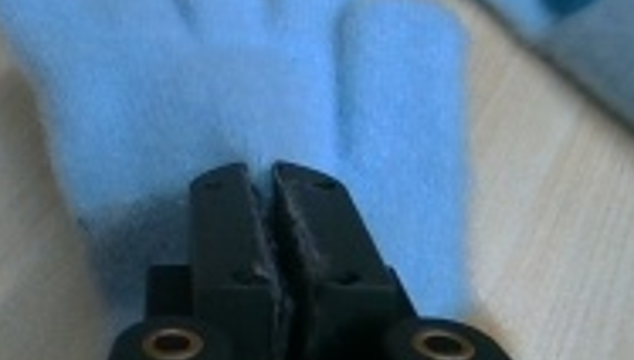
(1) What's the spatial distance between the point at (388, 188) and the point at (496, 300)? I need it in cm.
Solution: Roughly 3.8 centimeters
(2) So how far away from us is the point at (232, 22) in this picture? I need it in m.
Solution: Roughly 0.143 meters
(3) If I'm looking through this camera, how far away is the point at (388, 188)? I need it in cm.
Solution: Roughly 14.0 centimeters
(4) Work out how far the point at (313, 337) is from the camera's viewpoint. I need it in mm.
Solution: Roughly 79 millimeters
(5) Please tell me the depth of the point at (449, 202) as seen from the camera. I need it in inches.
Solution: Roughly 5.8 inches
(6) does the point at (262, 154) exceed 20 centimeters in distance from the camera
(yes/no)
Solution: No
